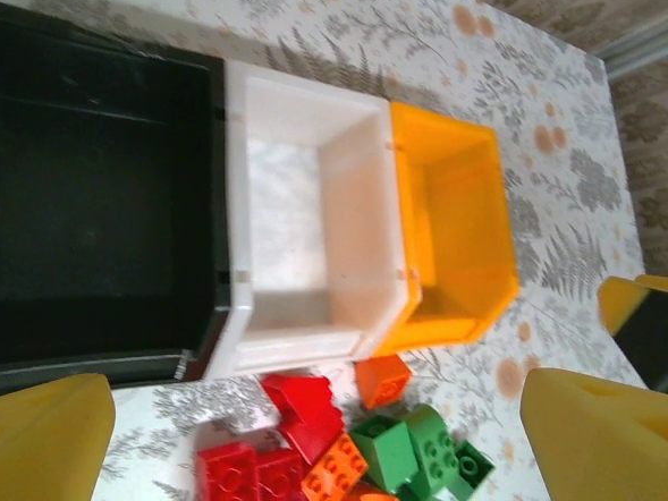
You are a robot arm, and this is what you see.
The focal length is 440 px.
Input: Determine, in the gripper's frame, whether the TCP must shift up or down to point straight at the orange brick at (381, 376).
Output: down
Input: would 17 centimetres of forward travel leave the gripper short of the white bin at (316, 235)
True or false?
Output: True.
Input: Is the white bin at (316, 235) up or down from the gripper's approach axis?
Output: down
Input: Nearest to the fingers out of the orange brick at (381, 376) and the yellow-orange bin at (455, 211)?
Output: orange brick
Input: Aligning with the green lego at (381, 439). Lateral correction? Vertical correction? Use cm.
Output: right: 4.9 and down: 19.8
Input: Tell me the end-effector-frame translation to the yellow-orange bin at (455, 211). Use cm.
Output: right: 12.9, down: 8.7 and forward: 29.6
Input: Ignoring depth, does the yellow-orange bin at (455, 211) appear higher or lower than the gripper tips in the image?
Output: Higher.
